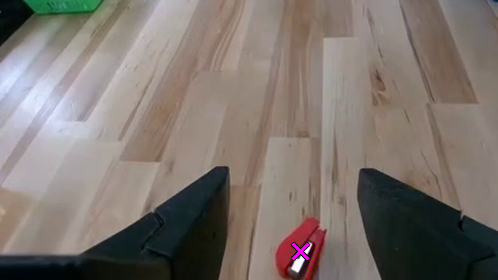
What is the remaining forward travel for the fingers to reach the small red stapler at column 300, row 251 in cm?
9 cm.
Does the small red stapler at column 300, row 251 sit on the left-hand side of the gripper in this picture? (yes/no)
No.
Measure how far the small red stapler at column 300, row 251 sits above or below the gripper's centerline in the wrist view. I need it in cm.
Down 9 cm.
